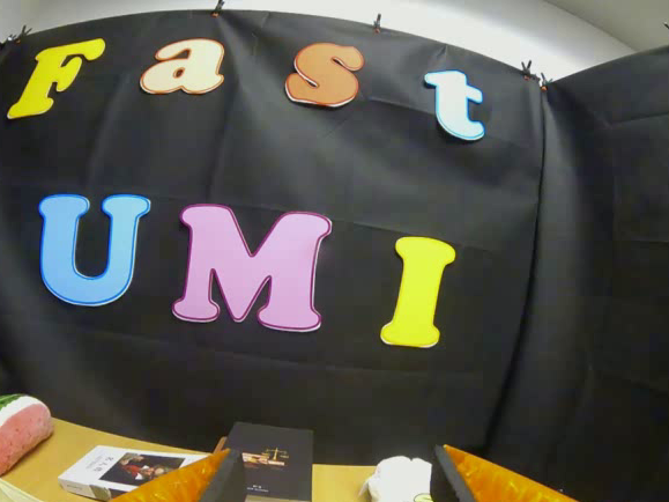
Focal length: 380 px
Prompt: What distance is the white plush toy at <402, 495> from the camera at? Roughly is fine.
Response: approximately 48 centimeters

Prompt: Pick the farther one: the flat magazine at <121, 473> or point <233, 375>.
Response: point <233, 375>

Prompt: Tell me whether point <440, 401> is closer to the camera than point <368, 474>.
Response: no

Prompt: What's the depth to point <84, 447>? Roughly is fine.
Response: approximately 60 centimeters

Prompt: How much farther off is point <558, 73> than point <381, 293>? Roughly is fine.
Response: approximately 19 centimeters

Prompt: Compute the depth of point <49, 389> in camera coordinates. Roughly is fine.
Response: approximately 76 centimeters

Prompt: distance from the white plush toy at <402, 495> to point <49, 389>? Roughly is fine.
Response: approximately 95 centimeters

